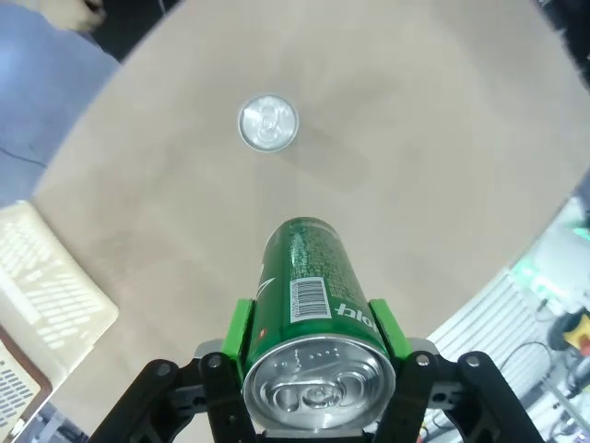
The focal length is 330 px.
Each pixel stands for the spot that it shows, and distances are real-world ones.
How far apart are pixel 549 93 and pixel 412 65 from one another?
0.247 meters

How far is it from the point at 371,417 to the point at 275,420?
0.033 m

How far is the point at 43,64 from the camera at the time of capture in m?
1.148

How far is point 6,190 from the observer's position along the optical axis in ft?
4.209

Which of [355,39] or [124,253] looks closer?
[355,39]

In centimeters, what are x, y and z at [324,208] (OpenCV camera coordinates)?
(3.8, -2.5, 42.5)

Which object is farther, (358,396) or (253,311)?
(253,311)

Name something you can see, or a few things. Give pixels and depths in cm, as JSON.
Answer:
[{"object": "cream-white plastic lattice basket", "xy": [45, 285], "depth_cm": 36.2}]

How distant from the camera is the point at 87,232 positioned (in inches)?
16.98

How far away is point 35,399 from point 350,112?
0.529 meters

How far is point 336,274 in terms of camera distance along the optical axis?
0.136 metres

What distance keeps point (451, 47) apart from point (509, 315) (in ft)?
1.883

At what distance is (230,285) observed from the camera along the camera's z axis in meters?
0.450

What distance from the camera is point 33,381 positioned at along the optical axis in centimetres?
26.4

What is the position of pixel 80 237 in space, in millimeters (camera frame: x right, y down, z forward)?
(-322, 15, 433)

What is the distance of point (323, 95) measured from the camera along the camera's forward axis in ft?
1.281

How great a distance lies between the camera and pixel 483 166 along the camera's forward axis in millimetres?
412

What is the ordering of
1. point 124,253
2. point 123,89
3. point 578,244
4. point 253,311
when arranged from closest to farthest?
point 253,311 → point 123,89 → point 124,253 → point 578,244
